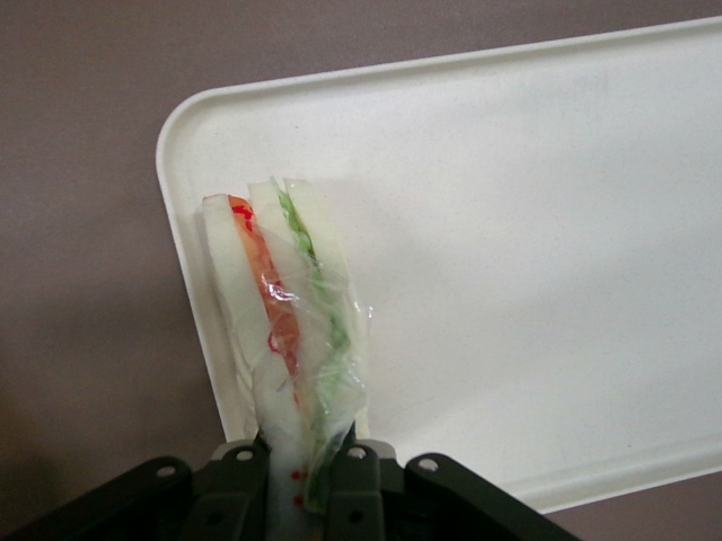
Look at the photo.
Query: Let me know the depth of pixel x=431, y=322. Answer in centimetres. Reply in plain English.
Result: It's about 24.4 cm away.
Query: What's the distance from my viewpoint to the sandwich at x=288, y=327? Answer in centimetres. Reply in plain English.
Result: It's 13.1 cm away.
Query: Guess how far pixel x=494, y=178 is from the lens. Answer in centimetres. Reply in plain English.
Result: Roughly 23.2 cm.
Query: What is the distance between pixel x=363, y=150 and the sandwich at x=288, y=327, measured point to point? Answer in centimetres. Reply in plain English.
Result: That's roughly 12.2 cm.
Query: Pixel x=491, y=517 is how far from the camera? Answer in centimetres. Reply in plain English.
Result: 9.1 cm or so.
